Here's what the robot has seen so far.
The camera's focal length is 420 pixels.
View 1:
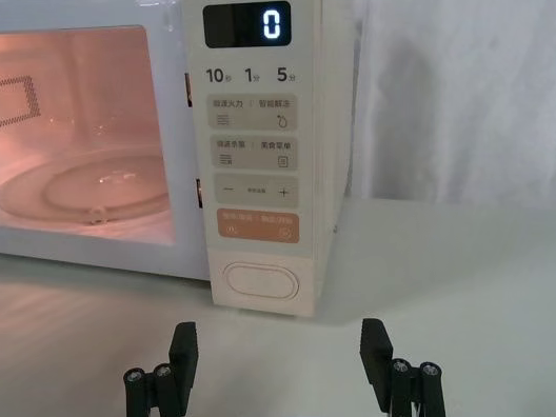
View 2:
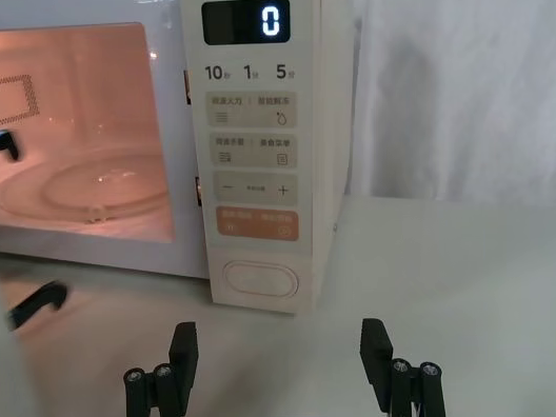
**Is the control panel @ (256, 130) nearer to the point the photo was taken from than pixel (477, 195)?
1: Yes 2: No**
1: Yes

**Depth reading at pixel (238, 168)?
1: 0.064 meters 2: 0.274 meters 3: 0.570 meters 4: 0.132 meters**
2: 0.274 meters

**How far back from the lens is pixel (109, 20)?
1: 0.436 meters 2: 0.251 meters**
2: 0.251 meters

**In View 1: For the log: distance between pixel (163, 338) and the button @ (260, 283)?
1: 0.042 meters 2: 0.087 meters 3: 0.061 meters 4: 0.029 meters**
2: 0.087 meters

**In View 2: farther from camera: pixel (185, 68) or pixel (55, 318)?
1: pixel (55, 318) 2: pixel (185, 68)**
1: pixel (55, 318)

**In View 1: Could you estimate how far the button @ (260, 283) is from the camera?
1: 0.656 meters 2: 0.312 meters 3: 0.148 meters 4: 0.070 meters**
2: 0.312 meters

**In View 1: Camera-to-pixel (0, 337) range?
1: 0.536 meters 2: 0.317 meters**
2: 0.317 meters

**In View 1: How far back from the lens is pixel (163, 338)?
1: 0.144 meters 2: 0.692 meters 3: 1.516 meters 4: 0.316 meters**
4: 0.316 meters

